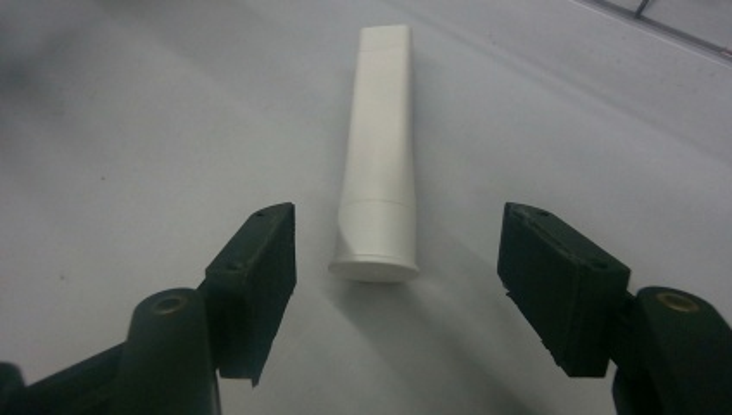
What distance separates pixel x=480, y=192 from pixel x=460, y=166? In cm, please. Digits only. 1.2
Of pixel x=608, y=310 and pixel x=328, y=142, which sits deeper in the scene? pixel x=328, y=142
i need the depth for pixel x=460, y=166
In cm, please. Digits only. 13.5
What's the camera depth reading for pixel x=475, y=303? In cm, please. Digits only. 11.8
